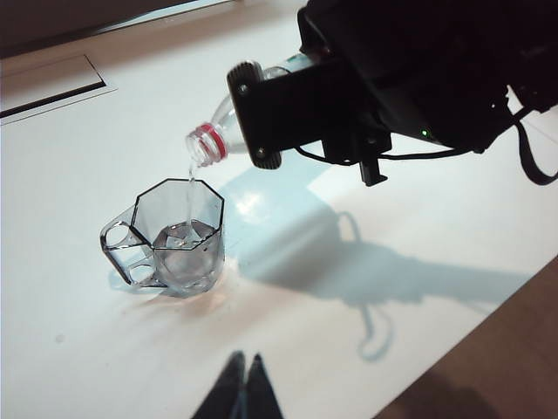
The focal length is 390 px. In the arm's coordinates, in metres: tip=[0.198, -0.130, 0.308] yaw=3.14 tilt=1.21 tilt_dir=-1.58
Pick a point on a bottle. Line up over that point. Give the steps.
Bottle: at (215, 139)
Spot straight below the gripper: below the picture
Error right in the picture ~ -0.045 m
Error up in the picture ~ 0.211 m
Picture right, in the arm's axes = (cos(yaw), sin(yaw)) = (cos(3.14), sin(3.14)) = (-1.000, 0.002)
Picture up, in the arm's axes = (-sin(yaw), cos(yaw)) = (-0.002, -1.000)
Move = error right * picture right + error up * picture up = -0.045 * (-1.000, 0.002) + 0.211 * (-0.002, -1.000) = (0.045, -0.211) m
Goal = tip + move = (0.198, -0.130) + (0.045, -0.211) = (0.243, -0.341) m
Distance to move = sqrt(0.045**2 + (-0.211)**2) = 0.216 m
Lined up already (within 0.02 m)? 0.216 >= 0.02, so no
